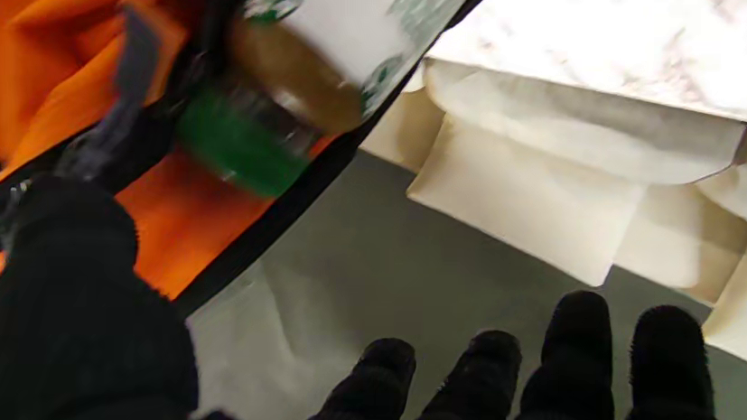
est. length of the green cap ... 36 millimetres
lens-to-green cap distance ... 142 millimetres
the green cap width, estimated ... 19 millimetres
